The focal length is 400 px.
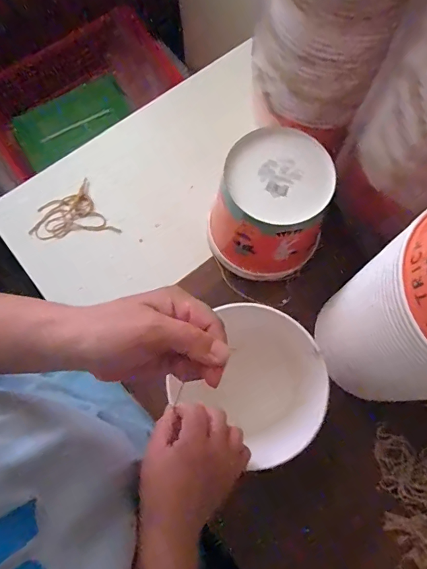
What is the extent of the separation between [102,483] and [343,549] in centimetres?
36.3

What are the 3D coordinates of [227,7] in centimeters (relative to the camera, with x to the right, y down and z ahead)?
(4.4, -88.6, 127.9)

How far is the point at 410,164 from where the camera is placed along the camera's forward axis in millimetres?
428

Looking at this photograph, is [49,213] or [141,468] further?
[49,213]

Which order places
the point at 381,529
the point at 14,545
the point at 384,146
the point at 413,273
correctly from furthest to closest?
the point at 381,529, the point at 384,146, the point at 413,273, the point at 14,545

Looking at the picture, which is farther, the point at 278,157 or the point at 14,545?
the point at 278,157

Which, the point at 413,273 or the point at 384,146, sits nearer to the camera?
the point at 413,273

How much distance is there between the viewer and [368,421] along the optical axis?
54.6 centimetres

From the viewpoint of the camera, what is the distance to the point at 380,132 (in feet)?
1.47

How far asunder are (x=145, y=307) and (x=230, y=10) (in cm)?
135.9

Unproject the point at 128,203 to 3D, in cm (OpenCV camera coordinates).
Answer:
(-13.4, -12.8, 63.3)

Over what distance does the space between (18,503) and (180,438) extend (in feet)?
0.49

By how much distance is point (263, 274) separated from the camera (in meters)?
0.58

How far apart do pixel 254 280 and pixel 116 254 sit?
0.702ft

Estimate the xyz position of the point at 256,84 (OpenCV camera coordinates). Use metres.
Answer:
(0.055, -0.255, 0.511)

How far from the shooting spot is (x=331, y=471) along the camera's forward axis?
0.54 metres

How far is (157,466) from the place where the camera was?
34.9 cm

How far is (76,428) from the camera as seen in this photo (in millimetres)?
331

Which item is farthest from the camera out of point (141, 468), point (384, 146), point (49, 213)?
point (49, 213)

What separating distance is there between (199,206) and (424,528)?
522 millimetres

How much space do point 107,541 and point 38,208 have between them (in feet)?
1.60

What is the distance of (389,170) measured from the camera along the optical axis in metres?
0.45

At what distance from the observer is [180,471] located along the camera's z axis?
341 millimetres
